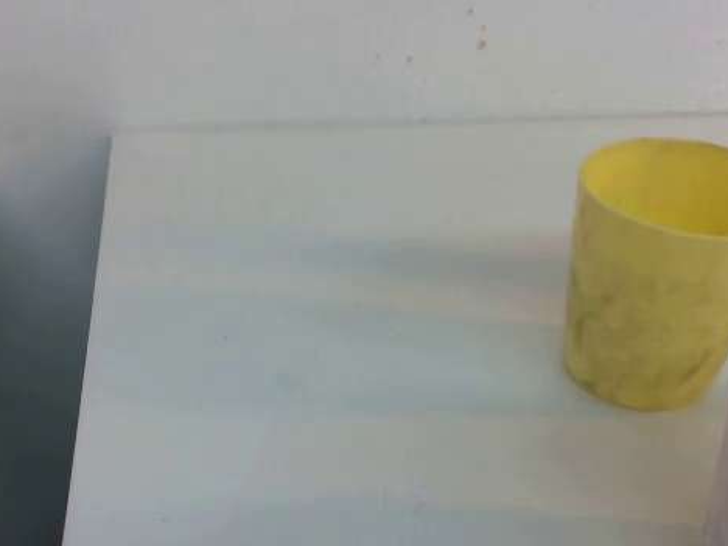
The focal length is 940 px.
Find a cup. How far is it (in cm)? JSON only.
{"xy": [693, 209], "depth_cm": 37.6}
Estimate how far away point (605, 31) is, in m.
0.570
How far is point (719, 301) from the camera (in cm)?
33.5
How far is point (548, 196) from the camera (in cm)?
52.1
